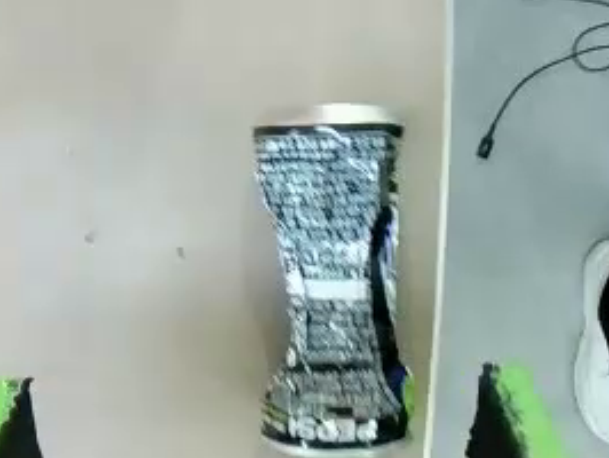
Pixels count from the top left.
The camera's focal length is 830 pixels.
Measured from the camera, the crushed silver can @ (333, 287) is 0.260 m away.
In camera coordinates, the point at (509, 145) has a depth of 1.184 m.
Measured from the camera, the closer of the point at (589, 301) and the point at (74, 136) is the point at (74, 136).
